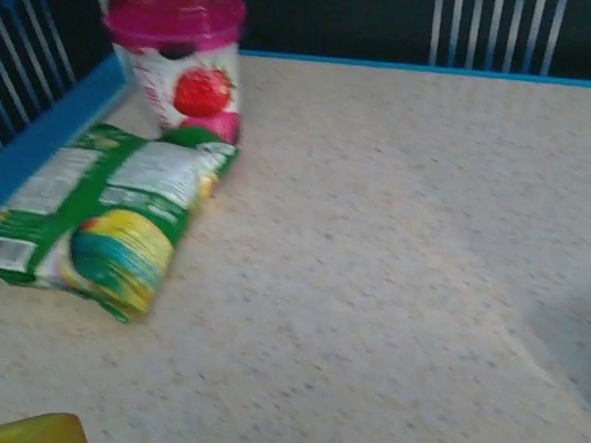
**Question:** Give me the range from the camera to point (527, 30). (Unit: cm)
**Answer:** 49.8 cm

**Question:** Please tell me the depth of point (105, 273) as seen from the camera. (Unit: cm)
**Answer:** 30.4 cm

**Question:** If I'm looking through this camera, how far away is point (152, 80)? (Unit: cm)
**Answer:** 38.7 cm

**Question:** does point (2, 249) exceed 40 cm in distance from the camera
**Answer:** nope

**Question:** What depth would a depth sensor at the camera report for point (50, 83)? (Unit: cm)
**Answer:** 51.8 cm

